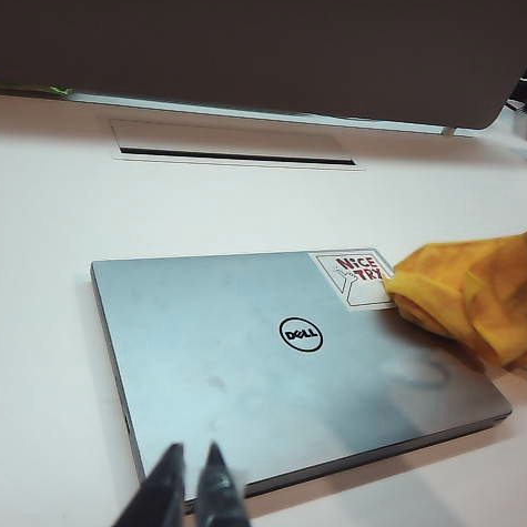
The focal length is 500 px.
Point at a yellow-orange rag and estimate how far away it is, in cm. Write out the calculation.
Position in the image: (497, 294)
Endpoints: (483, 240), (499, 363)
Span in the image = sqrt((499 - 483)^2 + (363 - 240)^2) = 124 px
Actual span ≈ 11.9 cm
Distance from the camera = focal length * actual span / span in the image = 500 * 11.9 / 124 = 48.0 cm
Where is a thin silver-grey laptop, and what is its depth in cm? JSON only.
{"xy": [273, 355], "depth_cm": 41.6}
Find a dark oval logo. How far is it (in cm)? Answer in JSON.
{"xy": [300, 333], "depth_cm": 44.4}
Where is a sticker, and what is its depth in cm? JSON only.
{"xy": [357, 272], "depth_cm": 54.2}
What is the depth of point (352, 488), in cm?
36.4
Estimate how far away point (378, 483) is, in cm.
37.4
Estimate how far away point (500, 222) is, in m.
0.78
